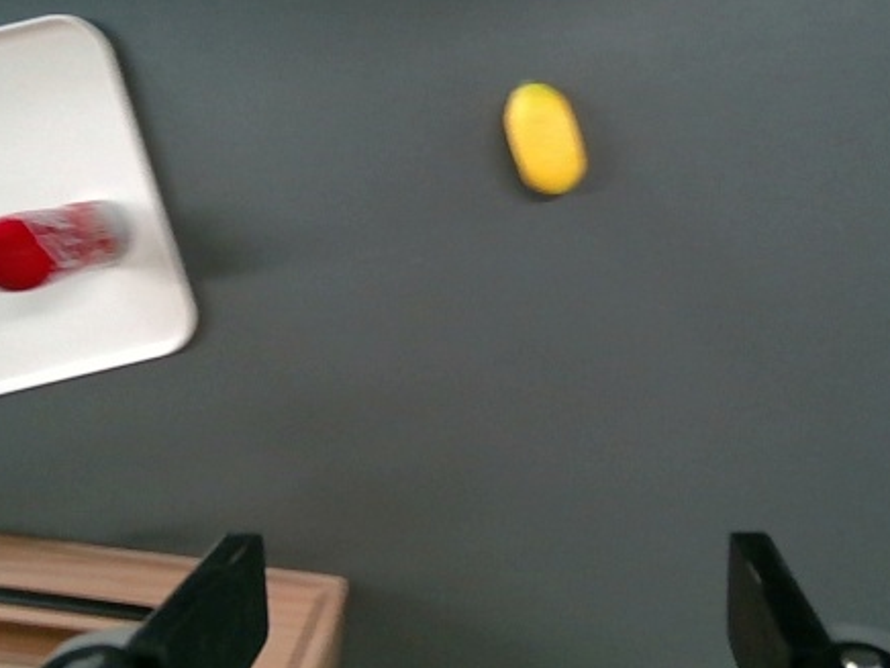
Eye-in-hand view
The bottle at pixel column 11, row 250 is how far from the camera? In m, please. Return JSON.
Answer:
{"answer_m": 0.476}
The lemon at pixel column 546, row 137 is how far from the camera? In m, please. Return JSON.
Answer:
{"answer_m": 0.569}
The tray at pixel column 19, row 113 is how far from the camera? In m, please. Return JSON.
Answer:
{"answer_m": 0.585}
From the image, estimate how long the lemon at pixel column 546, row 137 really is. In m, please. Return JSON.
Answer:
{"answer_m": 0.087}
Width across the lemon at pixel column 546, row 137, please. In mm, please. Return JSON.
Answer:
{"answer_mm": 57}
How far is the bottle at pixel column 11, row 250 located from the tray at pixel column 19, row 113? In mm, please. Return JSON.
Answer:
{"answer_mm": 167}
